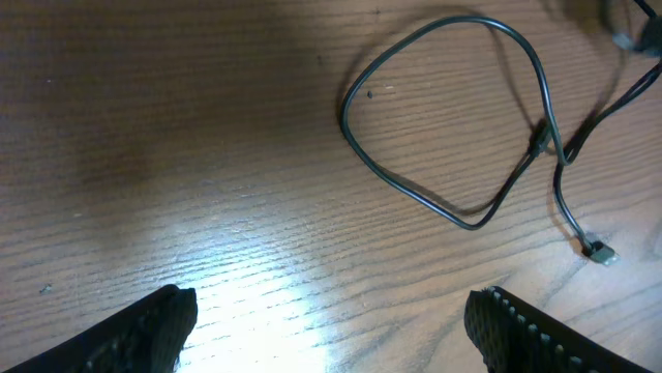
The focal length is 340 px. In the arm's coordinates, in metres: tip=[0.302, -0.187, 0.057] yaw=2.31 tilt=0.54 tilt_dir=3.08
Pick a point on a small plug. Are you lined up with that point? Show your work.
Small plug: at (601, 253)
Going straight down, the gripper lands at: (274, 247)
Offset right in the picture ≈ 0.241 m
Offset up in the picture ≈ -0.026 m
Picture right, in the arm's axes = (cos(yaw), sin(yaw)) = (cos(2.31), sin(2.31)) = (-0.674, 0.739)
Picture up, in the arm's axes = (-sin(yaw), cos(yaw)) = (-0.739, -0.674)
Move = offset right * picture right + offset up * picture up = 0.241 * (-0.674, 0.739) + (-0.026) * (-0.739, -0.674) = (-0.143, 0.196) m
Target = tip + move = (0.302, -0.187) + (-0.143, 0.196) = (0.159, 0.009) m
Length of the move = sqrt((-0.143)^2 + 0.196^2) = 0.243 m
Lined up (within 0.02 m)? 0.243 >= 0.02, so no
